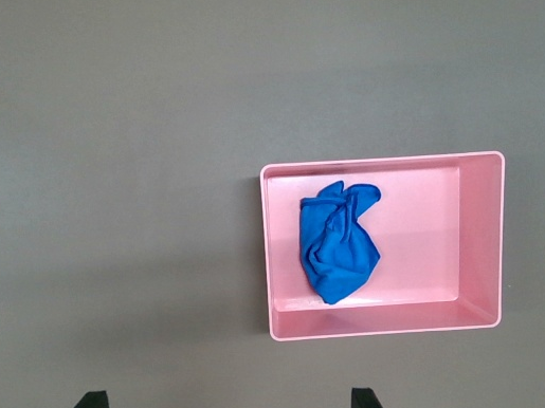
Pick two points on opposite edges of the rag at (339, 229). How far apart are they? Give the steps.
Real size: about 18.8 cm
Opposite edges: (338, 301), (340, 181)
Apparent size = sqrt((340 - 338)^2 + (301 - 181)^2) = 120 px
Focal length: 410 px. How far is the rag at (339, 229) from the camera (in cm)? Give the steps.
Depth = focal length * real size / apparent size = 410 * 18.8 / 120 = 64.2 cm
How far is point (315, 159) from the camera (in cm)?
62.5
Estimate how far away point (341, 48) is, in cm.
59.9
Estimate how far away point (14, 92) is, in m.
0.612
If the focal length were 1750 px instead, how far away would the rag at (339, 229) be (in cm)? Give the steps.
Depth = focal length * real size / apparent size = 1750 * 18.8 / 120 = 274.2 cm
